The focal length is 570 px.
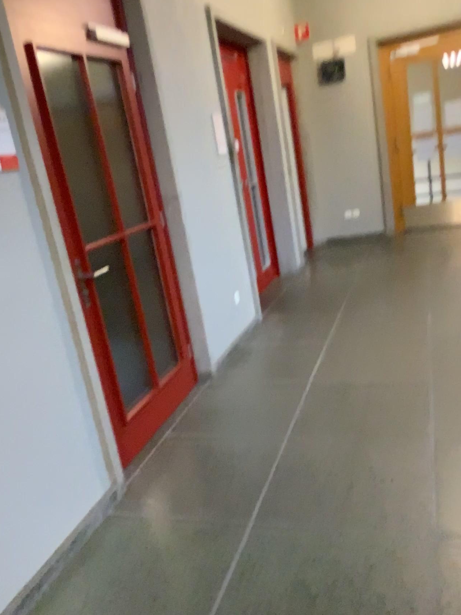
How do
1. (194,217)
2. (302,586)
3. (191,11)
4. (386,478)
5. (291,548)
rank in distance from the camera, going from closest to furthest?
(302,586) < (291,548) < (386,478) < (194,217) < (191,11)

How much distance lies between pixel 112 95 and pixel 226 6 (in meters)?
2.16

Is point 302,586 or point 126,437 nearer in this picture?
point 302,586

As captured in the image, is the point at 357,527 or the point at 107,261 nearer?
the point at 357,527

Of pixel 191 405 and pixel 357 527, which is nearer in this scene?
pixel 357 527

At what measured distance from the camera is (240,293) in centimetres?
445

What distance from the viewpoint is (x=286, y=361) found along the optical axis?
146 inches

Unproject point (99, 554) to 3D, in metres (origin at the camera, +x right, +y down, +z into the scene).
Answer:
(-0.51, 0.95, 2.20)

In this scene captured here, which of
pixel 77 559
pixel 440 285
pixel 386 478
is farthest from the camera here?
pixel 440 285

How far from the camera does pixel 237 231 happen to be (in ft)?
14.9

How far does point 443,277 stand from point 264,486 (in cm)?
308

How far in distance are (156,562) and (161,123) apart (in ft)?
7.82

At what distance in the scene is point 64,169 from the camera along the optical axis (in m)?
2.48

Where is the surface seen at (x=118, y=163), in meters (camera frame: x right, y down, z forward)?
(-0.62, -0.80, 3.18)

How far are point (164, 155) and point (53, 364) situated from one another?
1.61 metres

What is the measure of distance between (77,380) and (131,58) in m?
1.85

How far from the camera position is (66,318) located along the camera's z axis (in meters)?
2.37

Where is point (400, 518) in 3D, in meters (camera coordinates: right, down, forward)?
(0.62, 0.78, 2.11)

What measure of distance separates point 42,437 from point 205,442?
0.95 metres

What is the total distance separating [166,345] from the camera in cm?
359

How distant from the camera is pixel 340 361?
3.56m

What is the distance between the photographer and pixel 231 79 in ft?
16.3

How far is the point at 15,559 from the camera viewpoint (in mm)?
1991
